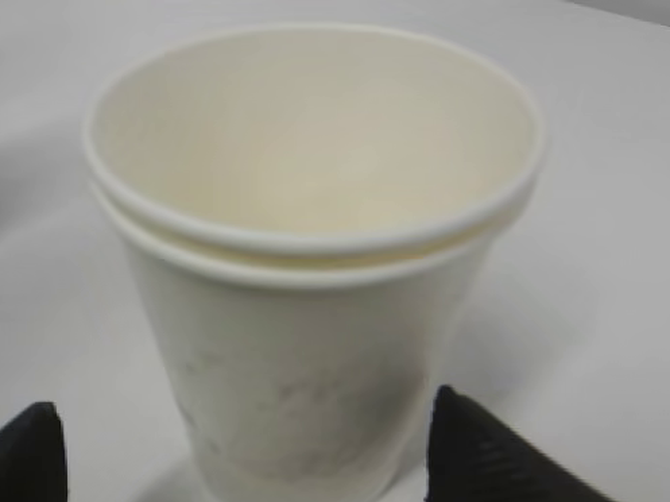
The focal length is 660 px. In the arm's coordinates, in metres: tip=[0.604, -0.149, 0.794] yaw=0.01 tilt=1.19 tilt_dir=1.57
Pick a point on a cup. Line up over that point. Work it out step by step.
Cup: pixel (309, 185)
Where the gripper would land: (247, 438)
Gap right in the image ≈ 0.015 m
Gap up in the image ≈ 0.054 m
Image right, in the arm's axes = (cos(yaw), sin(yaw)) = (cos(0.01), sin(0.01)) = (1.000, 0.010)
Image up, in the arm's axes = (-sin(yaw), cos(yaw)) = (-0.010, 1.000)
Move = gap right × image right + gap up × image up = 0.015 × (1.000, 0.010) + 0.054 × (-0.010, 1.000) = (0.014, 0.054) m
New position = tip + move = (0.604, -0.149) + (0.014, 0.054) = (0.618, -0.095) m
Length of the move = √(0.014² + 0.054²) = 0.056 m
Already lined up (within 0.02 m)? 0.056 ≥ 0.02, so no
